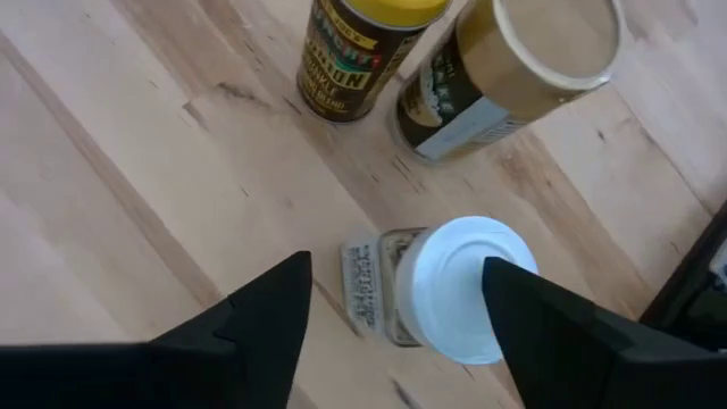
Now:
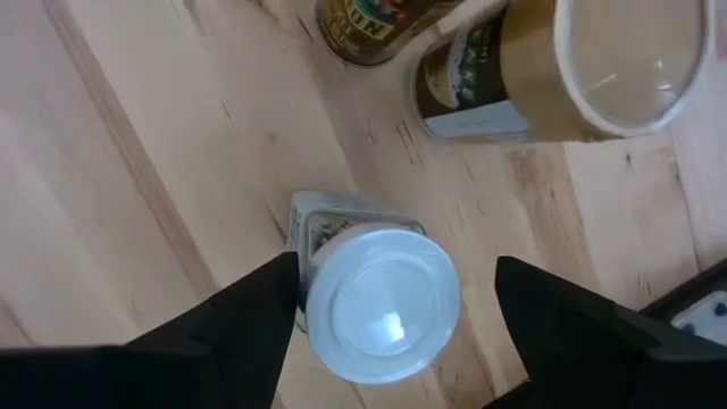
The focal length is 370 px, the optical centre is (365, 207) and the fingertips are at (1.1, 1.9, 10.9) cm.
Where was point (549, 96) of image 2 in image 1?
[516, 79]
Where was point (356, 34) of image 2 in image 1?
[340, 92]
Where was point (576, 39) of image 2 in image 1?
[520, 30]
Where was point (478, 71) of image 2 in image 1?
[450, 85]
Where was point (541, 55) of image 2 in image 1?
[498, 50]
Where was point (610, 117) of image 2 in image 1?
[571, 76]
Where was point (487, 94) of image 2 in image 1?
[464, 100]
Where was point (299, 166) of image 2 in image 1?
[319, 222]
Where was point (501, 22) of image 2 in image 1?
[456, 41]
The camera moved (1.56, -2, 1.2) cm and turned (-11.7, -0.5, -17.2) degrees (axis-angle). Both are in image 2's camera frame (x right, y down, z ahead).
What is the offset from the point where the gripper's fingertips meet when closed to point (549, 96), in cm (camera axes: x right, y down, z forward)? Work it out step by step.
Match in image 1: (516, 79)
Lens distortion: small
Without the rotation = (516, 79) rotated by (11.7, 0.5, 17.2) degrees = (578, 45)
Parallax in y = 45 - 96 = -51 px
Pixels from centre = 45 - 207 = -162 px
Depth = (focal length × move down - pixels from centre × move ahead) / parallax = (370 × (-2) - (-162) × 1.2) / (-51) = (-740 - (-194.4)) / (-51) = -545.6 / (-51) = 10.7 cm
Right of the camera = (x - centre x) × depth / focal length = (549 - 365) × 10.7 / 370 = 5.3 cm
Down from the camera = (y - centre y) × depth / focal length = (96 - 207) × 10.7 / 370 = -3.2 cm
Offset = (right, down, depth) - fingertips = (5.3, -3.2, 10.7) - (1.1, 1.9, 10.9) = (4.2, -5.1, -0.2) cm
Between the fingers? no
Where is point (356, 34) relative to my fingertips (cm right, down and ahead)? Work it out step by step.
Match in image 1: (340, 92)
Lens distortion: small
Without the rotation = (340, 92) rotated by (11.7, 0.5, 17.2) degrees = (391, 1)
Parallax in x = 391 - 356 = 35 px
Pixels from centre = 391 - 365 = 26 px
Depth = (focal length × move right - pixels from centre × move ahead) / parallax = (370 × 1.56 - 26 × 1.2) / 35 = (577.2 - 31.2) / 35 = 546 / 35 = 15.6 cm
Right of the camera = (x - centre x) × depth / focal length = (356 - 365) × 15.6 / 370 = -0.4 cm
Down from the camera = (y - centre y) × depth / focal length = (34 - 207) × 15.6 / 370 = -7.3 cm
Offset = (right, down, depth) - fingertips = (-0.4, -7.3, 15.6) - (1.1, 1.9, 10.9) = (-1.5, -9.2, 4.7) cm
Between the fingers? no
